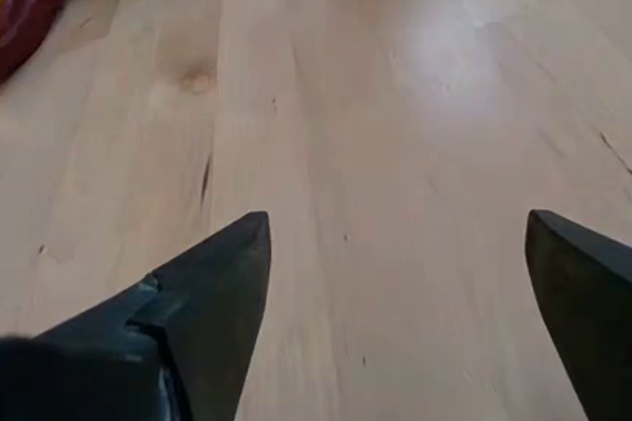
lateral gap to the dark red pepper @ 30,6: 10.1 inches to the left
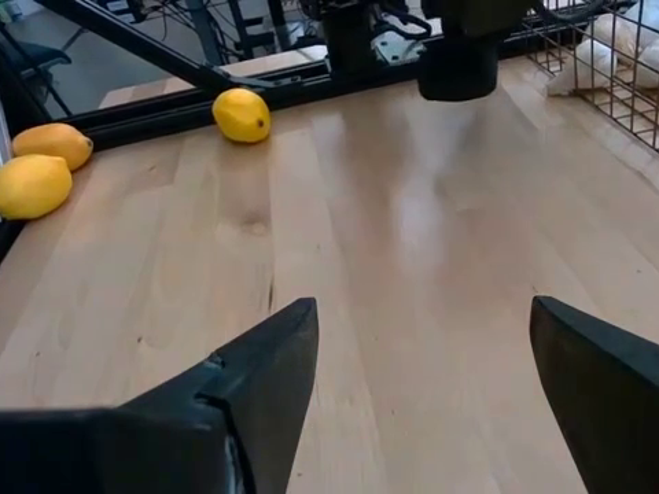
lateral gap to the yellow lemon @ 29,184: 12.6 inches to the left
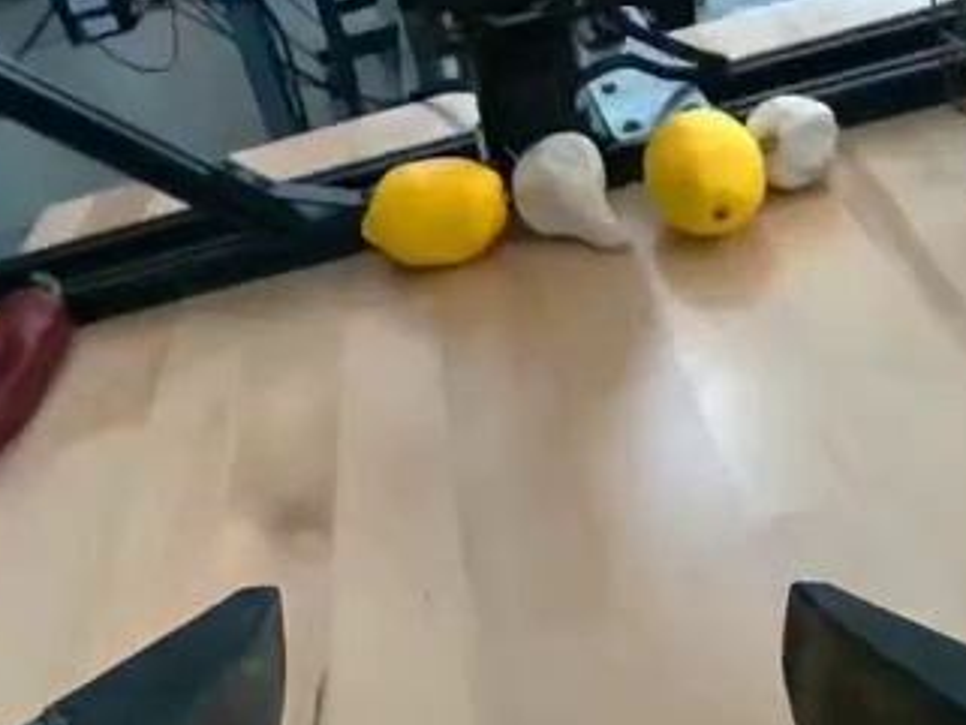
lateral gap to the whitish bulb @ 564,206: 2.0 inches to the right
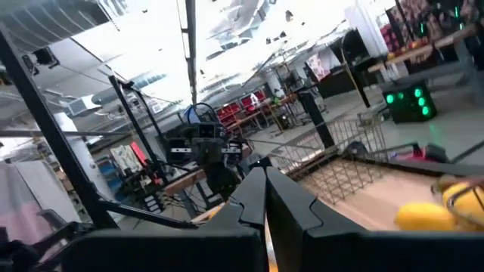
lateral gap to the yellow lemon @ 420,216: 9.2 inches to the right
